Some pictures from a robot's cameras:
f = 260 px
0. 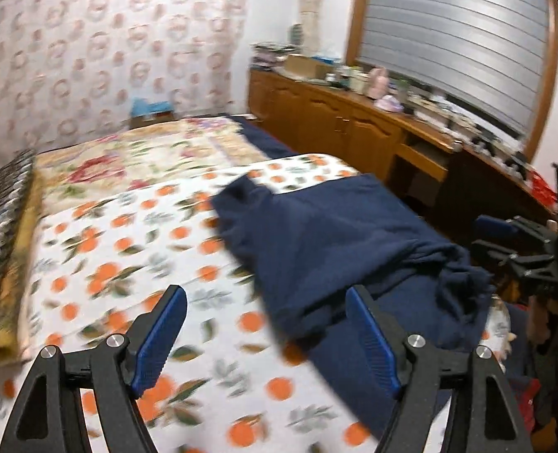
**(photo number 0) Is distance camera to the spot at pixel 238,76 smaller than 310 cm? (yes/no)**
Yes

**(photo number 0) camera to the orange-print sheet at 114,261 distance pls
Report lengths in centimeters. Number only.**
23

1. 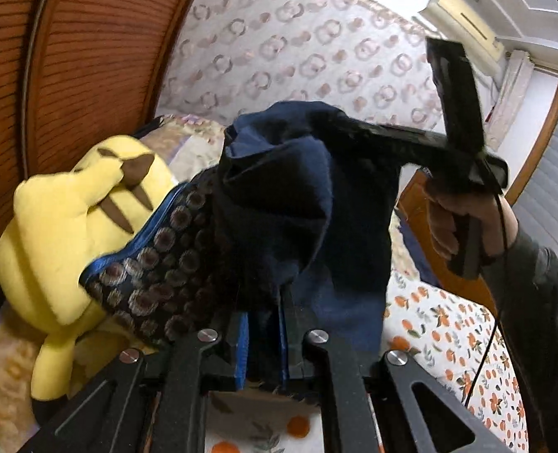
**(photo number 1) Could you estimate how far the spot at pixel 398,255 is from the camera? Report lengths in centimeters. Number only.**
102

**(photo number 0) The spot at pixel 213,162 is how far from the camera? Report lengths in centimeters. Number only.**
95

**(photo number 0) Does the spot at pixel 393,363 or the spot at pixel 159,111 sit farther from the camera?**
spot at pixel 159,111

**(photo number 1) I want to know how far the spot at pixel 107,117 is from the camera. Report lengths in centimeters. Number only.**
64

